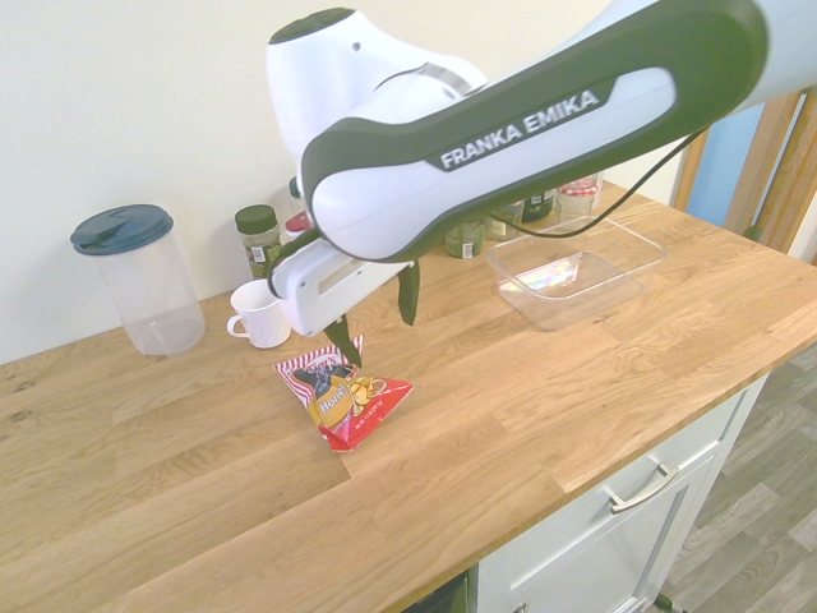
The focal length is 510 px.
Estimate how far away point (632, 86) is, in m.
0.228
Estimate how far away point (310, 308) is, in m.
0.468
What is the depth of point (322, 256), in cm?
45.7
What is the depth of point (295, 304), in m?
0.463
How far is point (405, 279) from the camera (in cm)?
57.6
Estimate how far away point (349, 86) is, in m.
0.366
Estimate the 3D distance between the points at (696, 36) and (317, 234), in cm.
32.0
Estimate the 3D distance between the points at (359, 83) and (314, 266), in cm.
15.9
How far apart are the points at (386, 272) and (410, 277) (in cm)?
5.4
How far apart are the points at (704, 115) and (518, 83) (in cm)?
8.5
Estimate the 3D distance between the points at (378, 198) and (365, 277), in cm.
21.5
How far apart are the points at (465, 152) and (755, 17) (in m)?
0.133
